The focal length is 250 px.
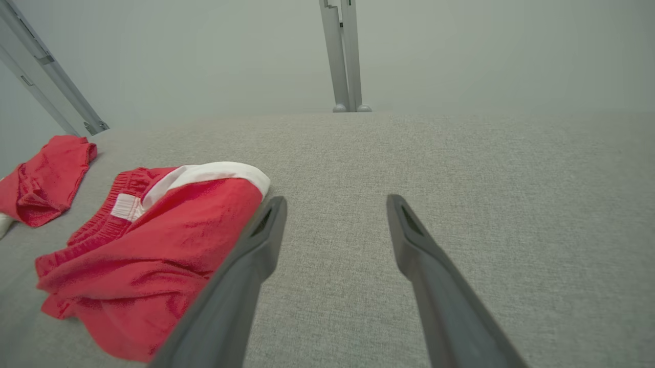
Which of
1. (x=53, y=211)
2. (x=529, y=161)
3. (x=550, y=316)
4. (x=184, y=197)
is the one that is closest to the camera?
(x=550, y=316)

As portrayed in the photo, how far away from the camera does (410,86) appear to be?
1.969 feet

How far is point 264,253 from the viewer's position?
3.22 inches

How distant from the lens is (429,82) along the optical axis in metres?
0.580

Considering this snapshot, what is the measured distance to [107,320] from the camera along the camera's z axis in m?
0.171

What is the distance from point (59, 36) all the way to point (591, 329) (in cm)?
130.8

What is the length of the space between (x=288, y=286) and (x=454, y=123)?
0.273 m

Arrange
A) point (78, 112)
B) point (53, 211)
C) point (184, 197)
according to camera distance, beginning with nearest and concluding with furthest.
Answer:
point (184, 197)
point (53, 211)
point (78, 112)

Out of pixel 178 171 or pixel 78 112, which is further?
pixel 78 112

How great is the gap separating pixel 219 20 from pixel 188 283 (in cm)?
67.4

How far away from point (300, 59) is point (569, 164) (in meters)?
0.578

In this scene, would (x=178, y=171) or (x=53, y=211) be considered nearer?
(x=178, y=171)

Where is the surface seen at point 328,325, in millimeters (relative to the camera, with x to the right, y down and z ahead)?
(1, 92, 163)

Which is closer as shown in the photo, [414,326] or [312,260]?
[414,326]

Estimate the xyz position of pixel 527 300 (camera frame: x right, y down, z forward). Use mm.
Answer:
(124, 73, 154)

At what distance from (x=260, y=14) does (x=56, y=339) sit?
656mm

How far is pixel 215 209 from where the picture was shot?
194 mm

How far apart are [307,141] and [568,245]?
0.269 m

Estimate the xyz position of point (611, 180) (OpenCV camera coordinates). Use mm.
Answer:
(247, -3, 210)

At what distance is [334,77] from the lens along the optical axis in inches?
25.27

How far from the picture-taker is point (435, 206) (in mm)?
216

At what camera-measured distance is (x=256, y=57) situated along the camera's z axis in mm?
656

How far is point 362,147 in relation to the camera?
298 mm
